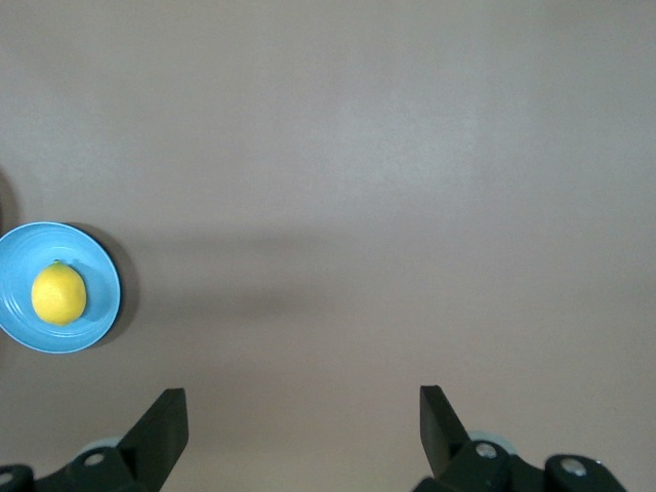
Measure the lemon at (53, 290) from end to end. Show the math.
Real span ≈ 7.8 cm
Edge pixels: (38, 275), (79, 316)
Apparent span = sqrt((79 - 38)^2 + (316 - 275)^2) = 58 px
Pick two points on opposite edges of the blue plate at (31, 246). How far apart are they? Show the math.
Real span ≈ 19.5 cm
Edge pixels: (60, 223), (60, 353)
Apparent span = 353 - 223 = 130 px
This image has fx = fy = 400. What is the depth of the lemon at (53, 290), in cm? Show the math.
Distance = focal length * real span / apparent span = 400 * 7.8 / 58 = 53.8 cm
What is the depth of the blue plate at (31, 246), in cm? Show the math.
Distance = focal length * real span / apparent span = 400 * 19.5 / 130 = 60.0 cm
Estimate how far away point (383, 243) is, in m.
0.59
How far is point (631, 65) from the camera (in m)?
0.55
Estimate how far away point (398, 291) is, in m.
0.60
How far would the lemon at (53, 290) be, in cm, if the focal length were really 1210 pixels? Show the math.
Distance = focal length * real span / apparent span = 1210 * 7.8 / 58 = 162.7 cm
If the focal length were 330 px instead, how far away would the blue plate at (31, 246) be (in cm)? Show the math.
Distance = focal length * real span / apparent span = 330 * 19.5 / 130 = 49.5 cm
